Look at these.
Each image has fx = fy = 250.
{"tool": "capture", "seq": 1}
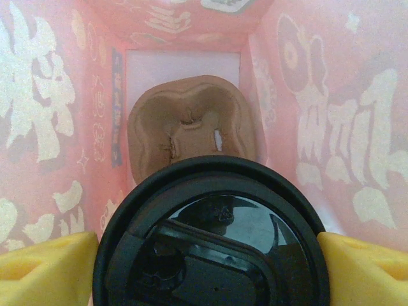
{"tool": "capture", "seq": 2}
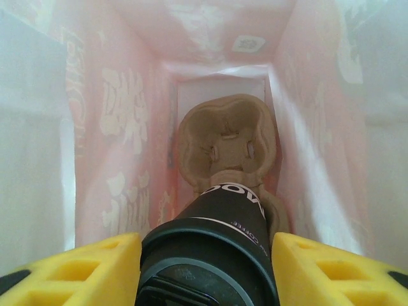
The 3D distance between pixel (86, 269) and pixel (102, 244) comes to 0.4 inches.
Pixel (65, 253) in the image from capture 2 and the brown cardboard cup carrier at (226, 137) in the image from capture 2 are 8.8 inches apart.
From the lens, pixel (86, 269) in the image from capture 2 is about 2.8 inches away.
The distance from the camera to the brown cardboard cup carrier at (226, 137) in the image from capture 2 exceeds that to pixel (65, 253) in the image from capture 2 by 8.2 inches.
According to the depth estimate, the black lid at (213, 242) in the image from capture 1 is 3.0 inches from the camera.
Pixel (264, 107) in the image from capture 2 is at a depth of 9.8 inches.
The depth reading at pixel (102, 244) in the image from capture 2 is 3.2 inches.
